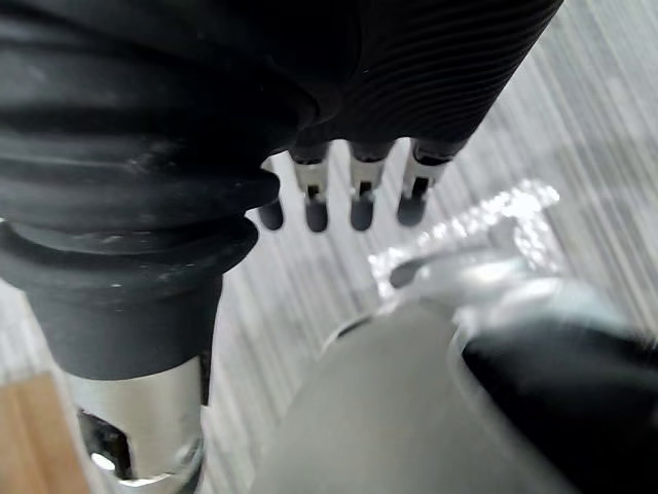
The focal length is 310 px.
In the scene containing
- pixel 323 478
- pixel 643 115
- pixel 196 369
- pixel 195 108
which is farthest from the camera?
pixel 643 115

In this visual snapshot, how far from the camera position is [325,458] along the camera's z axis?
13.0 cm

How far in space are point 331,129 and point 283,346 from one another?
0.592 metres

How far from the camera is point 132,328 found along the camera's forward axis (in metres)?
0.061

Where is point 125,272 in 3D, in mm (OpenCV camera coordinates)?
(-34, 2, 53)

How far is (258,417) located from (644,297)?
0.757 metres

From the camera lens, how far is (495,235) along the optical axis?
56.4 centimetres

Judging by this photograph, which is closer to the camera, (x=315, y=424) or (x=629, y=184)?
(x=315, y=424)

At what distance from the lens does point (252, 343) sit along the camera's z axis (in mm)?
657

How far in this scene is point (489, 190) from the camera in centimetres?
55.9

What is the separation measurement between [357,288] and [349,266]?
0.046 metres

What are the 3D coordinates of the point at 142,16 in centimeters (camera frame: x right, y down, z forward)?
(-2.1, -2.9, 3.6)

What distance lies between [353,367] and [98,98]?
0.152 metres

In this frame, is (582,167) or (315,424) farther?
(582,167)

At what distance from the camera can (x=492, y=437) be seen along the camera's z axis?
10.6cm

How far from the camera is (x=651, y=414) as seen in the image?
0.088 m

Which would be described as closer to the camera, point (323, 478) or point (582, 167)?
point (323, 478)

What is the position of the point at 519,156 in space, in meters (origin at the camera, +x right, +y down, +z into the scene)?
(0.351, -0.187, 0.549)

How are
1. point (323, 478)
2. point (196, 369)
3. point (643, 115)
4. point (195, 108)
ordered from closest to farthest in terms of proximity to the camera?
point (195, 108), point (196, 369), point (323, 478), point (643, 115)

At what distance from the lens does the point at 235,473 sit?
0.692 meters

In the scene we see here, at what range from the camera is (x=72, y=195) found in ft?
0.147

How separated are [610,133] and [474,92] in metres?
0.663

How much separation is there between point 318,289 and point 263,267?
12.3 cm
